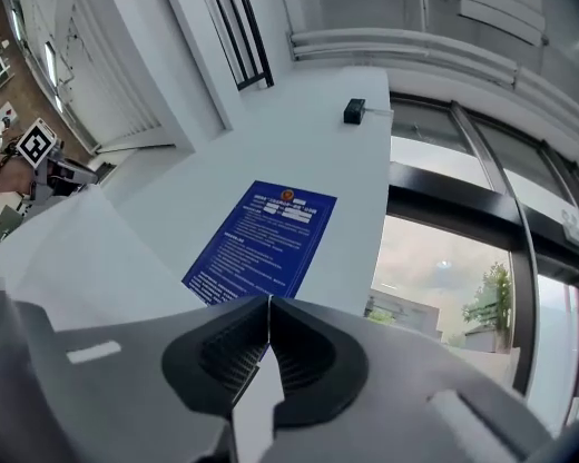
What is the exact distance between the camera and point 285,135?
29.30 inches

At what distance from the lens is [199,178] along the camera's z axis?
2.276 ft

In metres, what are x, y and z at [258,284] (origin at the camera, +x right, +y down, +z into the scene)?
(-0.071, 0.125, 0.386)

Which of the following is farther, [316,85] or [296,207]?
[316,85]

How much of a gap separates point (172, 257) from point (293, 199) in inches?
17.09

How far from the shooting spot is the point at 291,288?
0.369 meters

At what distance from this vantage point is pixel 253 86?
145.5cm

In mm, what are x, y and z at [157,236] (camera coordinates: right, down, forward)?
(-508, 29, 546)

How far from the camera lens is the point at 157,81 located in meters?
0.510

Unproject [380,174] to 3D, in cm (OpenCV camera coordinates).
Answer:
(30.4, -18.4, 50.7)

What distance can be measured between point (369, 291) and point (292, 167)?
46.9cm

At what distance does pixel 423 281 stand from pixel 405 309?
0.526ft

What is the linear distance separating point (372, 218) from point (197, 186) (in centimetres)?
69.0

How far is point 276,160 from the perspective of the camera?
0.635 meters

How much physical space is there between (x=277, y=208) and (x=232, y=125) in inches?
33.65

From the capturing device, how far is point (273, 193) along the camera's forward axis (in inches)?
21.03

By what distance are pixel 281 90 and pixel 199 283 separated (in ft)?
5.647

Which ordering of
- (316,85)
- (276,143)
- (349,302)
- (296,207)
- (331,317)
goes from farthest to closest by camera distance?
1. (316,85)
2. (276,143)
3. (296,207)
4. (349,302)
5. (331,317)

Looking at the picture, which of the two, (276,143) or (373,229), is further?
(276,143)

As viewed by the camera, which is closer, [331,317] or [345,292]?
[331,317]

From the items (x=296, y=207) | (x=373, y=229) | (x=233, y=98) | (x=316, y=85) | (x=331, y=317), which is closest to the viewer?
(x=331, y=317)

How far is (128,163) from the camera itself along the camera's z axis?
120.1 centimetres

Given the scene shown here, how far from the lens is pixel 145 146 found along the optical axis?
3.936 ft
